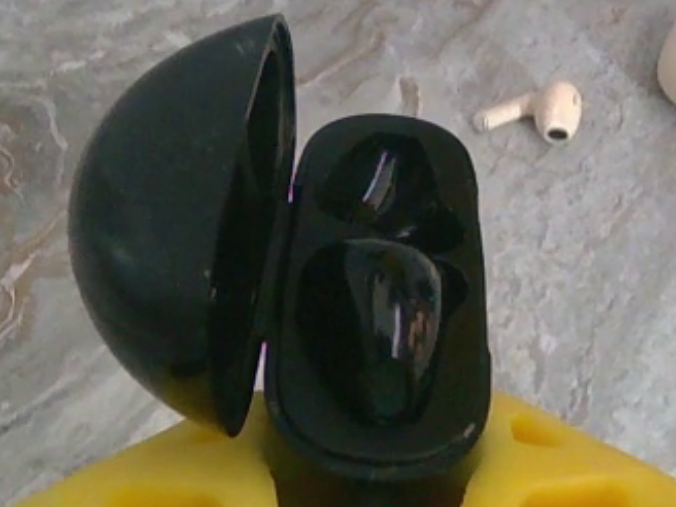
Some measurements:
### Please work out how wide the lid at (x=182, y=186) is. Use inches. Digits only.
0.8

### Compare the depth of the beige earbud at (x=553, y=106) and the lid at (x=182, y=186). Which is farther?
beige earbud

